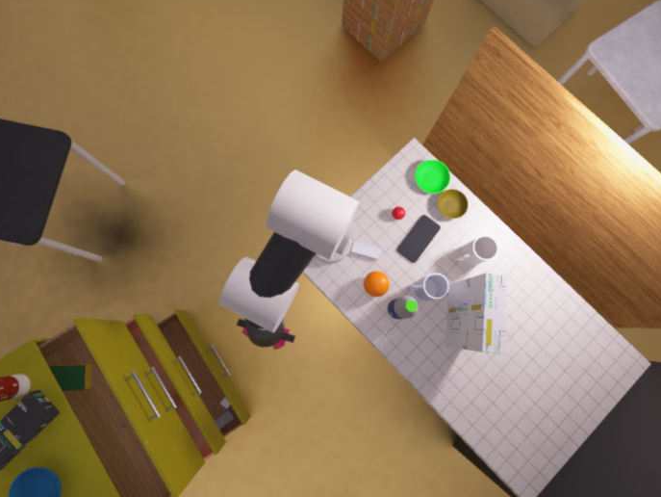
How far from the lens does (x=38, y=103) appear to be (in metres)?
2.008

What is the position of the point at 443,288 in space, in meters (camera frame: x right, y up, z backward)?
(0.333, -0.119, -1.192)

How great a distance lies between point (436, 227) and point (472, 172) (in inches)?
16.27

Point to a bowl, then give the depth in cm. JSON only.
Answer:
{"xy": [433, 176], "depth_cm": 132.0}

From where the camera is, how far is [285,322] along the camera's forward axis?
184.4 centimetres

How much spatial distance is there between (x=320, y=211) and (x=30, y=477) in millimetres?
1077

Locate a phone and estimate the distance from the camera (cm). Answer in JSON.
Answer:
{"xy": [419, 238], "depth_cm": 127.5}

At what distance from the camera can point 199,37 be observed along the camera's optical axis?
6.916ft

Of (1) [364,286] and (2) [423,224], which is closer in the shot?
(1) [364,286]

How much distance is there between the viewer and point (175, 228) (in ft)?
6.268

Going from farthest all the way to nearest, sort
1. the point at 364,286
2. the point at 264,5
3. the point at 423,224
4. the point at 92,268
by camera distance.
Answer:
the point at 264,5 → the point at 92,268 → the point at 423,224 → the point at 364,286

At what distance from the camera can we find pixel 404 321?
123.1 cm

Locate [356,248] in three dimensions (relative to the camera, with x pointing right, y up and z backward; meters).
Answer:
(0.081, -0.003, -1.250)

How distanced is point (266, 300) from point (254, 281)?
3.7 cm

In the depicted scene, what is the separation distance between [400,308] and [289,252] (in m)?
0.558

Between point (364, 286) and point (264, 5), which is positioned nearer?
point (364, 286)

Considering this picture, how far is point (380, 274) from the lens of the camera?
3.916 feet

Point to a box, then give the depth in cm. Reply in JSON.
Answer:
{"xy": [477, 313], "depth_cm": 100.6}

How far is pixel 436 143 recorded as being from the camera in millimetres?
1612

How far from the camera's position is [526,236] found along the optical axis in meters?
1.589

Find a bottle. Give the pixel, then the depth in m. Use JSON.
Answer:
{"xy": [402, 307], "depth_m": 1.077}
